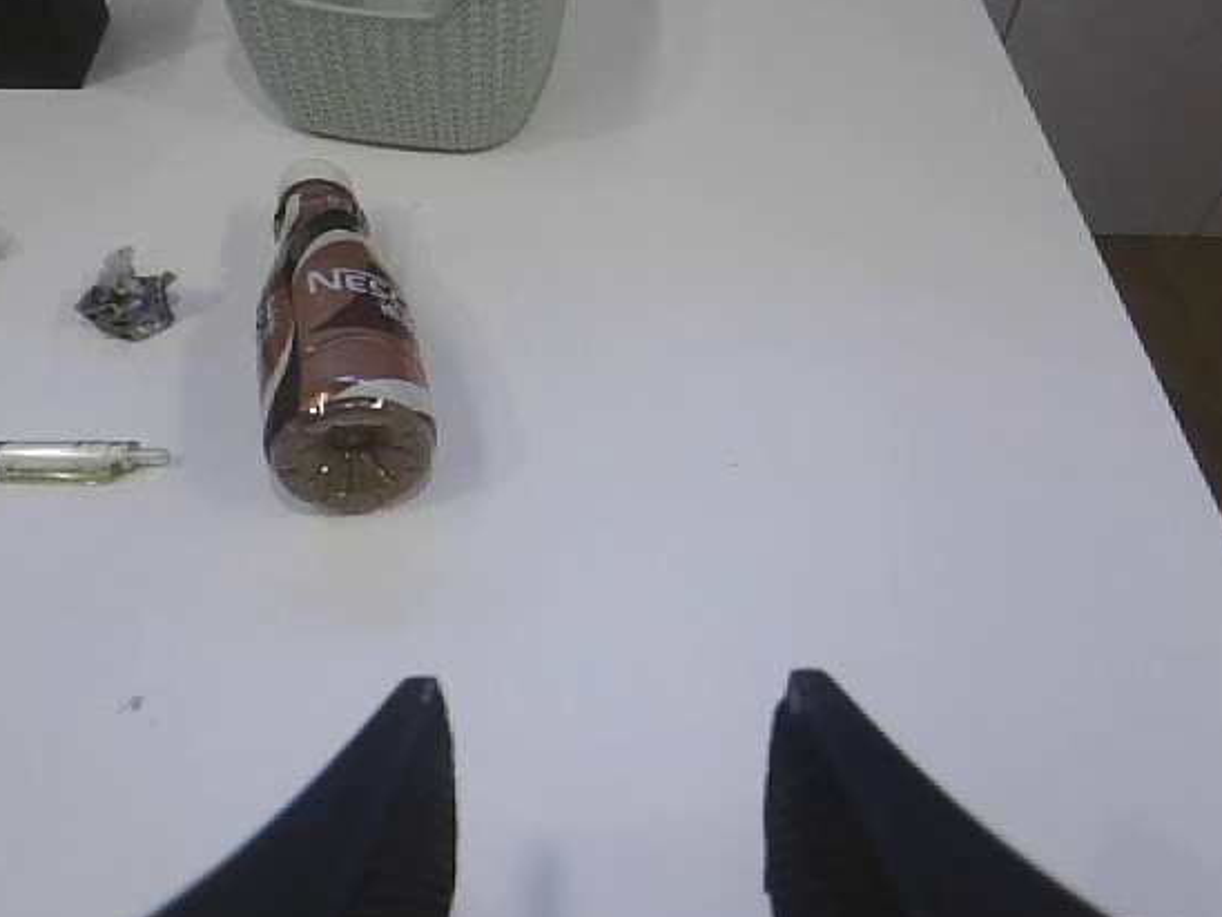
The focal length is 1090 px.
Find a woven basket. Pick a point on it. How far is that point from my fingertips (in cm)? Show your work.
Where the fingertips would meet: pixel (607, 704), depth ≈ 12.1 cm
Woven basket: pixel (395, 83), depth ≈ 49.7 cm
Ahead = object depth - fingertip depth = 49.7 - 12.1 = 37.6 cm
Right of the fingertips ≈ -9.9 cm
Down from the fingertips ≈ -20.2 cm
Distance = √(ahead² + right² + down²) = √(37.6² + (-9.9)² + (-20.2)²) = 43.8 cm
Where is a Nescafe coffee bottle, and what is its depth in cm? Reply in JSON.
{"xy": [346, 351], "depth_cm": 36.9}
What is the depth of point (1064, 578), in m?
0.403
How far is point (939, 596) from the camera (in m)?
0.394
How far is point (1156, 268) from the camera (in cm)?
165.7
